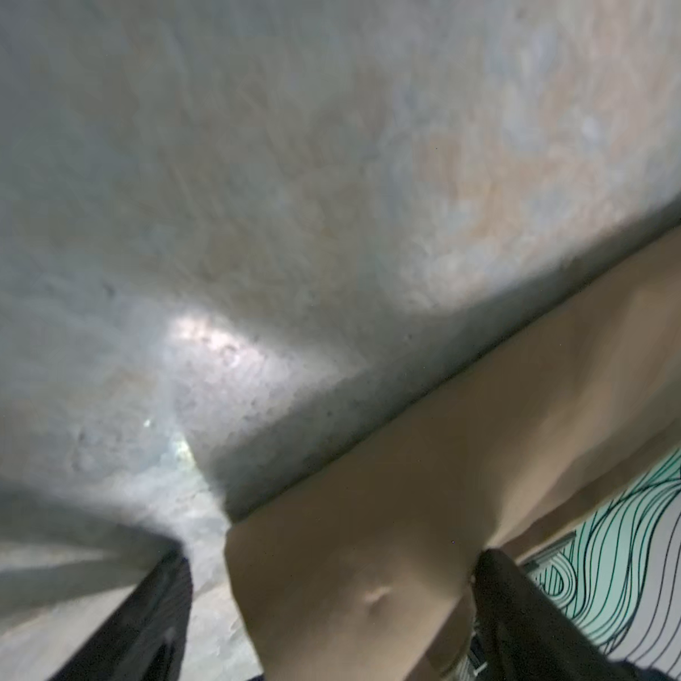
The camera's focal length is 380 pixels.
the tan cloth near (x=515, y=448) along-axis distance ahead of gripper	0.5 in.
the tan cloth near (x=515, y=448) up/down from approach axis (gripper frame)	Up by 0.9 in.
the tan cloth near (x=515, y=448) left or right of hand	Right.
